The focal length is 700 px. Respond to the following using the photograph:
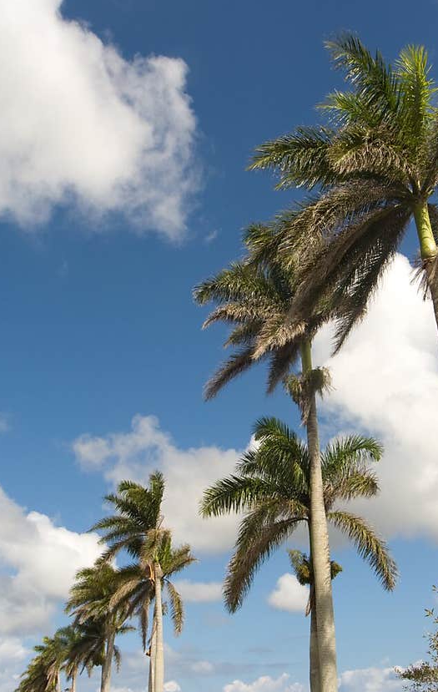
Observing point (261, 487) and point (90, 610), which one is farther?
point (90, 610)

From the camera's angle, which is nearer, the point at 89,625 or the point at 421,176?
the point at 421,176

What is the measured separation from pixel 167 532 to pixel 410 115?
25.4 m

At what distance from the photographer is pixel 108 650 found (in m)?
45.8

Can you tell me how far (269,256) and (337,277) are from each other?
5303 millimetres

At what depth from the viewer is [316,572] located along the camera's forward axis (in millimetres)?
19192

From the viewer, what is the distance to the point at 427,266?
15.3m

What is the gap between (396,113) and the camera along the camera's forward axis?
15.7 metres

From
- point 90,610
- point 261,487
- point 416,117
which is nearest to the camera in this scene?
point 416,117

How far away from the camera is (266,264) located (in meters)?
23.3

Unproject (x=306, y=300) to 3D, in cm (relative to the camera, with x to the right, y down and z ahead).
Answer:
(212, -110, 1686)

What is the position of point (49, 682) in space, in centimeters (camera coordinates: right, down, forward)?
(-1657, 3297, 6821)

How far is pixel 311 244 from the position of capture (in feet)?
51.5

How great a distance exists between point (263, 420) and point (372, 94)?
402 inches

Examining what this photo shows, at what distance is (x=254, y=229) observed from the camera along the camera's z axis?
23499mm

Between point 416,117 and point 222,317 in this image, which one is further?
point 222,317

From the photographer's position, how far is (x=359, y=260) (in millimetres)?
16965

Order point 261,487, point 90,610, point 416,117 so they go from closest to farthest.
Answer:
point 416,117 < point 261,487 < point 90,610

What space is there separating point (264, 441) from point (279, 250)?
5.96 m

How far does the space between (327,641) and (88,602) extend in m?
34.0

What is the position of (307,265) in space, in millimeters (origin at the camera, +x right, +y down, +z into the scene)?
(2096, -1879, 16546)

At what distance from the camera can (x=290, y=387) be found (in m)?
22.7

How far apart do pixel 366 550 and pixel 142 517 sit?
18112 mm
